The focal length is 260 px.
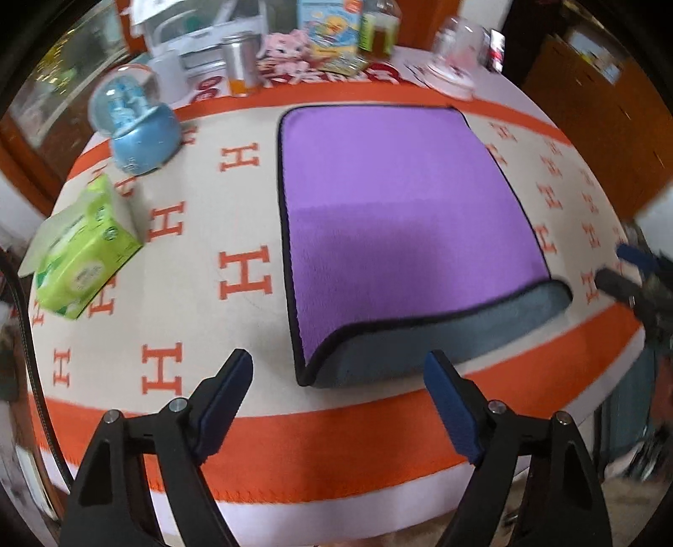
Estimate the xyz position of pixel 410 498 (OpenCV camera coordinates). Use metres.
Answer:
(0.062, 0.174, 0.152)

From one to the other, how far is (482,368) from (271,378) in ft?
0.580

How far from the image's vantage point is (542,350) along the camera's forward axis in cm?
19.9

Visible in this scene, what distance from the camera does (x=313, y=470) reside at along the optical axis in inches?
6.25

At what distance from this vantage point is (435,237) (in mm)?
230

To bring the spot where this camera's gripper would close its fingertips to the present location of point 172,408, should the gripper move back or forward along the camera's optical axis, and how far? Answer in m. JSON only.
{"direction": "back", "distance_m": 0.071}

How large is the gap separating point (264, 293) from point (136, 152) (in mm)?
243

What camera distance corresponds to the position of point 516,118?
14.31 inches

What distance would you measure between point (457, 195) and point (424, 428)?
0.237 m

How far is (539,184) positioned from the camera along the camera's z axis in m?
0.287

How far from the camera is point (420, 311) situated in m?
0.205

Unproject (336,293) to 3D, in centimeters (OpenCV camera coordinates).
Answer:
(0.1, 0.7, 20.6)

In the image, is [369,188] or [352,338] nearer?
[352,338]

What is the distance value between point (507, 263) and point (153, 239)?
1.210 feet

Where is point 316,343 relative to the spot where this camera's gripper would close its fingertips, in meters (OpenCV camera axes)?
(-0.014, 0.009, 0.061)

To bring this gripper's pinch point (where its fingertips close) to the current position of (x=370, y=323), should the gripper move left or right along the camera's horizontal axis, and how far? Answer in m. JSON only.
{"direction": "right", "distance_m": 0.025}

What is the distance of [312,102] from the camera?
0.305 meters

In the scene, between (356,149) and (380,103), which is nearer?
(356,149)

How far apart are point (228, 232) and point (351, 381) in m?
0.167

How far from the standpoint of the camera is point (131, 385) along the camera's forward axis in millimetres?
166

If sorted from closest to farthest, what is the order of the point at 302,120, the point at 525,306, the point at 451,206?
the point at 525,306 → the point at 451,206 → the point at 302,120

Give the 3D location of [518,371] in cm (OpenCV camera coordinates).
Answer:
(17.5, 8.2, 19.2)

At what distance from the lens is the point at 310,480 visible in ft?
0.510

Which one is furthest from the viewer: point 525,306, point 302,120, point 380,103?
point 380,103

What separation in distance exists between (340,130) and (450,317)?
0.244 metres

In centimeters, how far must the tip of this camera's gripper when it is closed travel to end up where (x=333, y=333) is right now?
3.7

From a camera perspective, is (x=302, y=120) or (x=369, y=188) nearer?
(x=369, y=188)
